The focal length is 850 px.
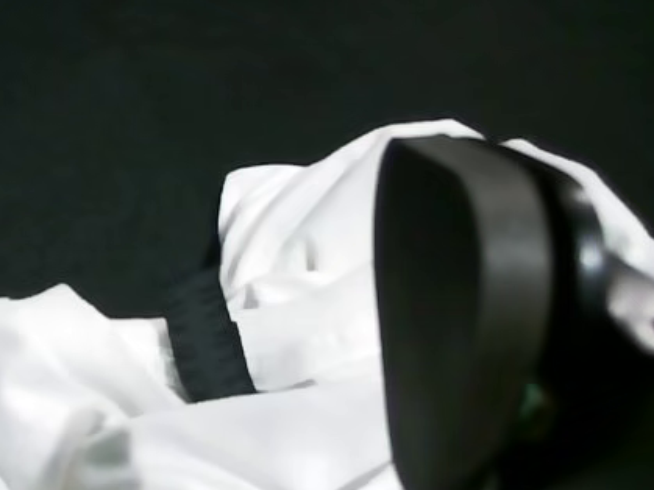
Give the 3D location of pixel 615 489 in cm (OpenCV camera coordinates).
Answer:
(2.4, 2.1, 7.8)

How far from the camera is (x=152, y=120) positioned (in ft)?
1.192

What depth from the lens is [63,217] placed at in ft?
1.074

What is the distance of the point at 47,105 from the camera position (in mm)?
354

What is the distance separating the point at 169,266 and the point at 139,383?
0.055 m

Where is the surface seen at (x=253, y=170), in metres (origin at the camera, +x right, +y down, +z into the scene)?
(-0.032, -0.031, 0.354)

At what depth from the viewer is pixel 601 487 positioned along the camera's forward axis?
0.080 meters

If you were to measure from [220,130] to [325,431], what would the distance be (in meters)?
0.153

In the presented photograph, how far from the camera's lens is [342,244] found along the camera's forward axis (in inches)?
13.10

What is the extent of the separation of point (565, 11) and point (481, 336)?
16.60 inches

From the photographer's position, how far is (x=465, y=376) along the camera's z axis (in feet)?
0.270

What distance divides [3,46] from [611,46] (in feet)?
0.990

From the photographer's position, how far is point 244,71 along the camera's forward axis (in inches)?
15.43

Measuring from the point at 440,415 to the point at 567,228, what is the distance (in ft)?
0.072

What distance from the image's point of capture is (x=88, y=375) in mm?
288

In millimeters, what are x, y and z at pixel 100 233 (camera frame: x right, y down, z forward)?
(-90, -5, 328)

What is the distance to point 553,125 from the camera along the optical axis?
0.421 m

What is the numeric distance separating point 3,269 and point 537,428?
26.7cm
